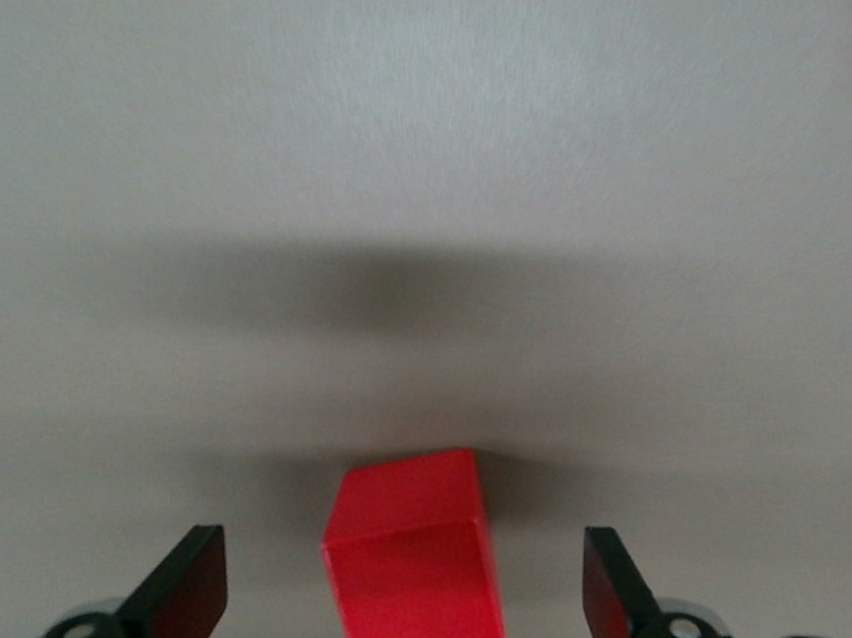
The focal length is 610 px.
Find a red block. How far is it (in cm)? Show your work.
Location: (405, 547)
Opposite edges: (328, 576), (489, 545)
Apparent size = √((489 - 328)² + (576 - 545)²) = 164 px
Physical size ≈ 5.0 cm
Distance = focal length × physical size / apparent size = 610 × 5.0 / 164 = 18.6 cm
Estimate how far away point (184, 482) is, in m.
0.230
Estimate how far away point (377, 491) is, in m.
0.208
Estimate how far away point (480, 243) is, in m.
0.209
